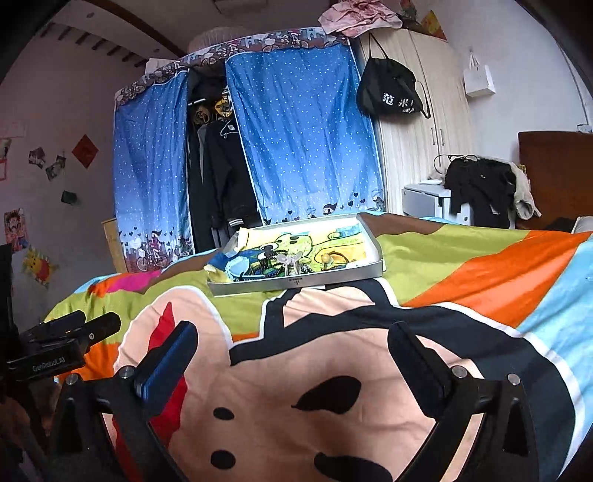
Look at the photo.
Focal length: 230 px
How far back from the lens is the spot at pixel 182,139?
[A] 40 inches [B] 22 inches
A
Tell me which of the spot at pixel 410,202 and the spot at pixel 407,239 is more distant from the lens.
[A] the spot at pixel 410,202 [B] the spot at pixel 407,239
A
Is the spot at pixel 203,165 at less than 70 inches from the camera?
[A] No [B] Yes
B
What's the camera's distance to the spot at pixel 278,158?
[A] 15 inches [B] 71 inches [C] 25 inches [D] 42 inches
D
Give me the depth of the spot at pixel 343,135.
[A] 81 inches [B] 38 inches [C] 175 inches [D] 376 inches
B
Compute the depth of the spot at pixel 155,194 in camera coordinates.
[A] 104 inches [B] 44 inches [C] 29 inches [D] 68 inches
B
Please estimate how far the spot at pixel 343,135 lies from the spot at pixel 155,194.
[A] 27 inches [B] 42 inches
B
